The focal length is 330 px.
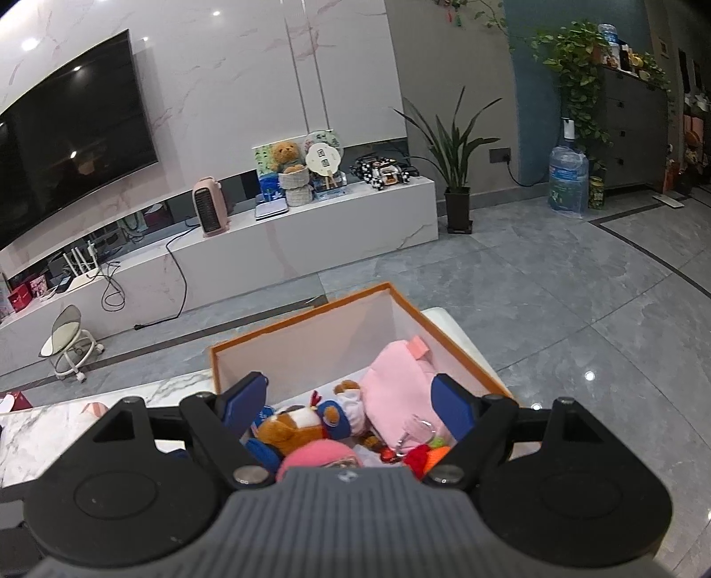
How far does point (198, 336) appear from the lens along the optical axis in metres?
1.263

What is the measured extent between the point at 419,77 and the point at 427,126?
0.295 metres

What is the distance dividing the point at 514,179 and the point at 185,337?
2036 mm

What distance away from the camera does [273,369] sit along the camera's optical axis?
36.9 cm

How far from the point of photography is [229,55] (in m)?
1.132

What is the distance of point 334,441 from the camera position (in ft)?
0.948

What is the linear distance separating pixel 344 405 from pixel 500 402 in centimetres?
24.8

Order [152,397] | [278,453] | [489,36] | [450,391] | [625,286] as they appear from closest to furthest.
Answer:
[450,391] → [278,453] → [152,397] → [625,286] → [489,36]

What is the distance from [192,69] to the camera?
3.662 feet

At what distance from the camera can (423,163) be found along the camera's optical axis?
1.633 meters

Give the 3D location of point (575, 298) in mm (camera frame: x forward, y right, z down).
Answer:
(1045, 849, -4)

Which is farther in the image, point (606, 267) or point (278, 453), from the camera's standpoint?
point (606, 267)

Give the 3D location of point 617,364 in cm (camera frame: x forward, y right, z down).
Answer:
(75.9, 82.1, 19.8)

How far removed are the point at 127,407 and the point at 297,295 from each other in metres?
1.328

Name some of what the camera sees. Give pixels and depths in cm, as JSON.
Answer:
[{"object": "grey tiled floor", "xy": [556, 289], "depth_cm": 111.6}, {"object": "long white media shelf", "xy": [311, 240], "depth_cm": 143.4}]

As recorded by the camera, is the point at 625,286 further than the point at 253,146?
No

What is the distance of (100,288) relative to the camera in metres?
1.246

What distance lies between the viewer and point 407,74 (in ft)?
4.521
